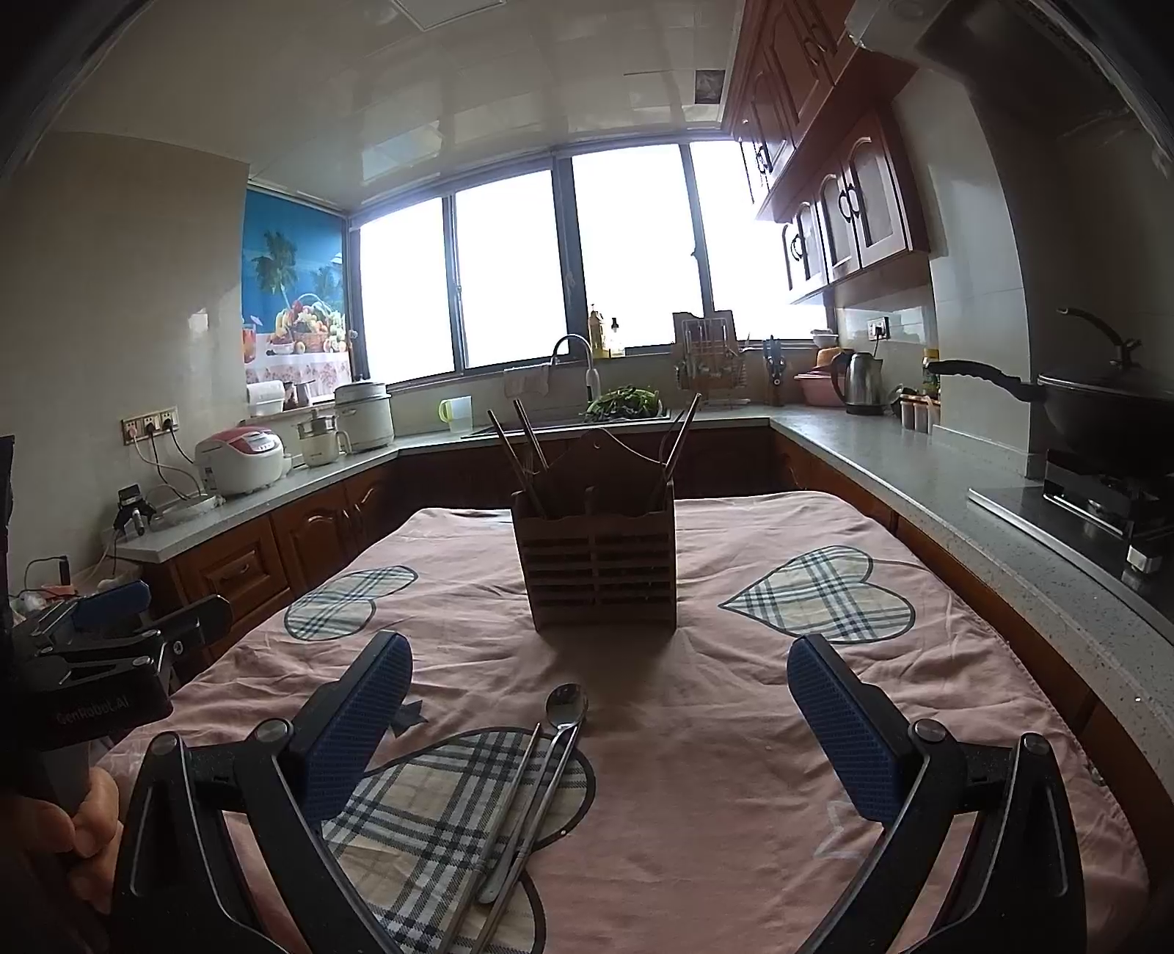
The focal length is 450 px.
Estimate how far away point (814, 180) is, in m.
1.167
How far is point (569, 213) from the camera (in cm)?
203.7
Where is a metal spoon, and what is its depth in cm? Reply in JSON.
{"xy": [569, 700], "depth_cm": 31.1}
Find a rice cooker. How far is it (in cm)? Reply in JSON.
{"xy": [238, 459], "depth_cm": 109.3}
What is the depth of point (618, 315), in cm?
216.7
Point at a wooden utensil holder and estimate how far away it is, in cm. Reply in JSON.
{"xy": [588, 568], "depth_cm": 41.7}
